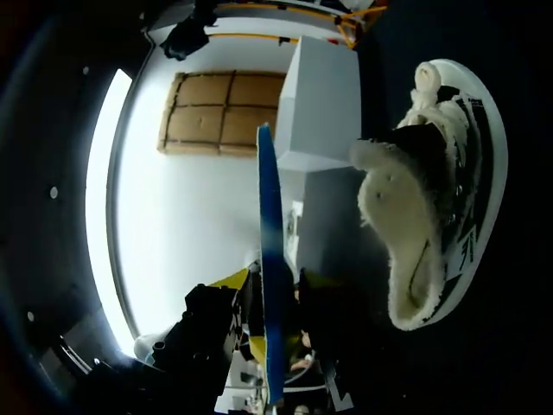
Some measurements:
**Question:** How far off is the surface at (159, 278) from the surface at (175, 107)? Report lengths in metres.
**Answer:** 1.63 meters

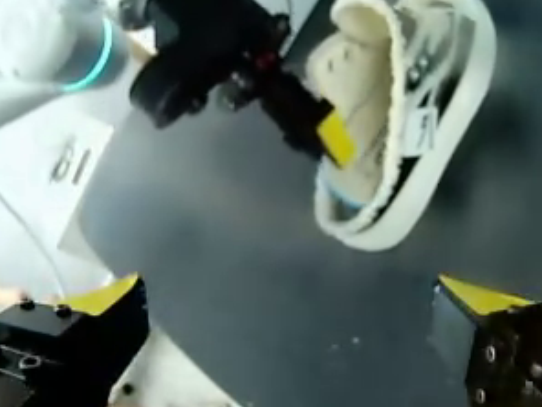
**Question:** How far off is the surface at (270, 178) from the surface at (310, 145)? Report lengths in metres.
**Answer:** 0.14 meters

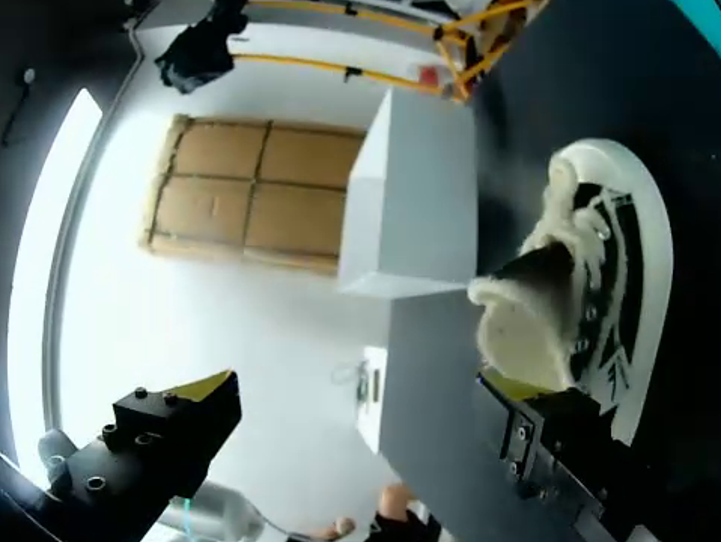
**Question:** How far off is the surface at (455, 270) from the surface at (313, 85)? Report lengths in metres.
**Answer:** 1.88 meters

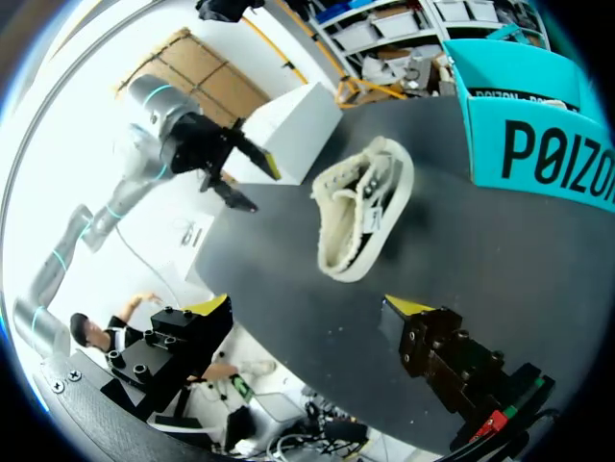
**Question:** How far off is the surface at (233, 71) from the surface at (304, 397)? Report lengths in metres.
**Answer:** 2.31 meters

